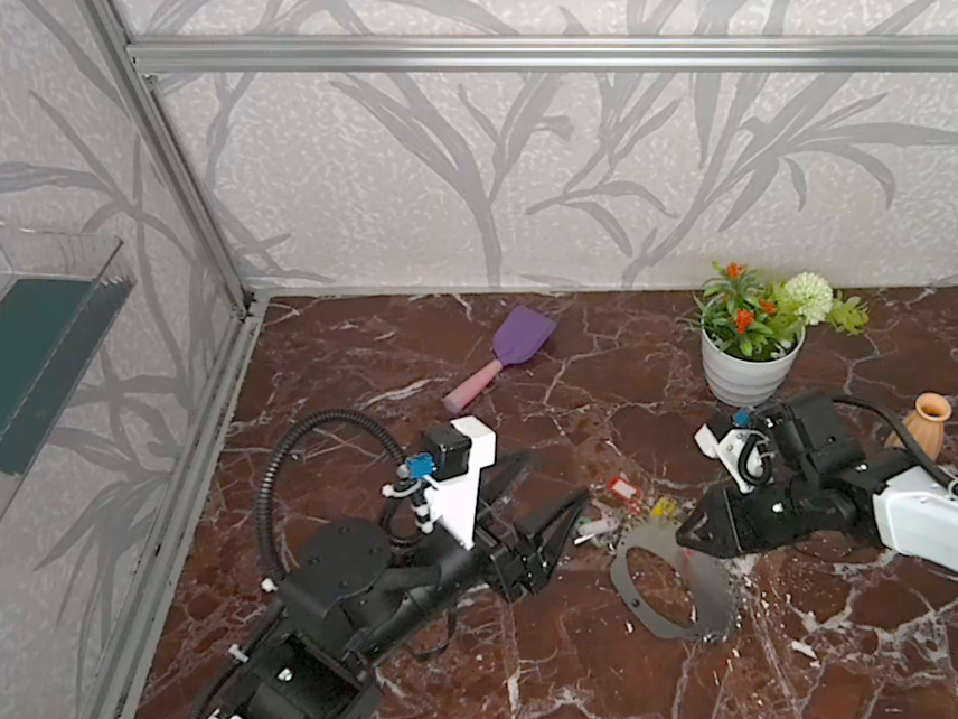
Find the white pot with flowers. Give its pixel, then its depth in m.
(751, 333), 0.995 m
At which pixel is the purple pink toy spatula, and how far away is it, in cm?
(524, 333), 117.5 cm
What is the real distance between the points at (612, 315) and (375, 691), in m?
0.728
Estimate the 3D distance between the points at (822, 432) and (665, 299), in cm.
53.2
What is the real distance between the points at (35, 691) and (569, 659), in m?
0.543
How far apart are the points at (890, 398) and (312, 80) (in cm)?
84.8
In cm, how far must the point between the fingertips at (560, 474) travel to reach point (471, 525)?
10.6
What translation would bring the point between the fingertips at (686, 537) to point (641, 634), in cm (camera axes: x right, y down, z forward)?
-4.7, 11.0, 1.7
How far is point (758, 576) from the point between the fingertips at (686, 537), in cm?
12.3
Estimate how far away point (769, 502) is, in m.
0.788
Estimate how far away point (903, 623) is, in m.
0.917
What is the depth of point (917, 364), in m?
1.159
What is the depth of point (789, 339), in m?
1.049
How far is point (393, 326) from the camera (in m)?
1.199
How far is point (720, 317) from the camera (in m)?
0.999
